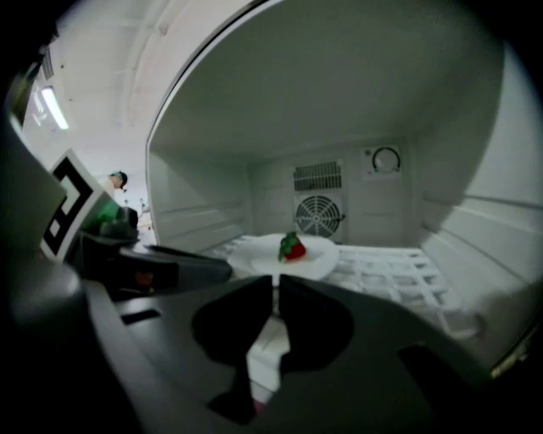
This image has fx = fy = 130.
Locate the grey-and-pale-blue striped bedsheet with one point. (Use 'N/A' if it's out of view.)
N/A
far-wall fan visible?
yes
